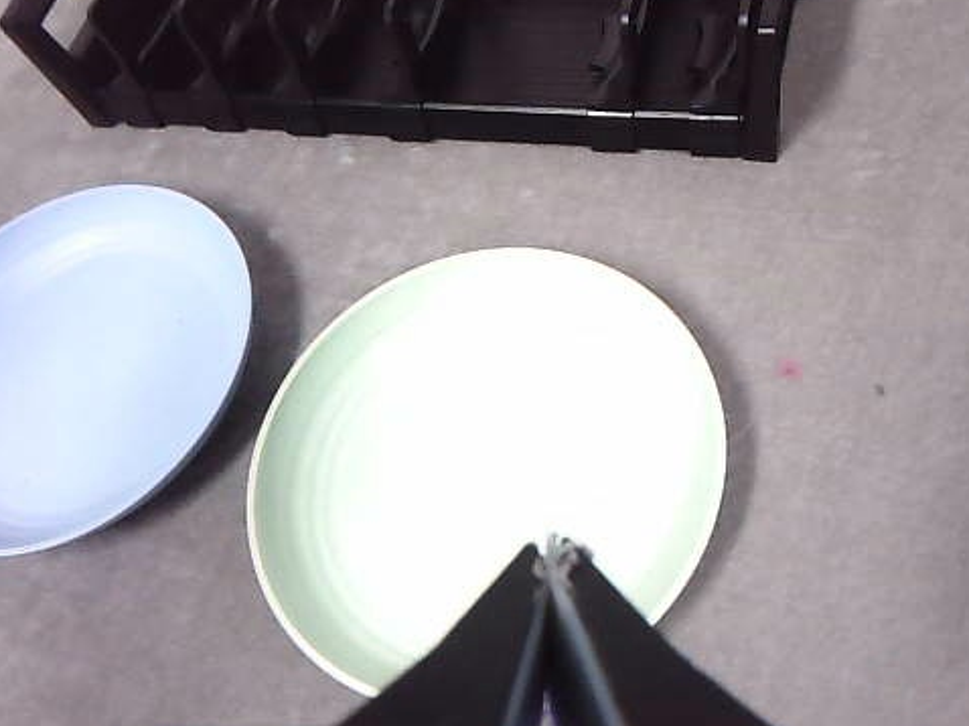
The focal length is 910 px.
Along the gripper's pointing direction, how far is the fingertip plane from the blue plate located at (67, 361)?
33.4 cm forward.

Along the gripper's pointing direction, how far is the fingertip plane from the green plate located at (485, 441)?
26.3 cm forward.

Which way must you shift to be aligned with the blue plate located at (67, 361): left or right?
From what I can see, left.

I need to center on the green plate located at (485, 441). Shift left or right?
Left for the green plate located at (485, 441).

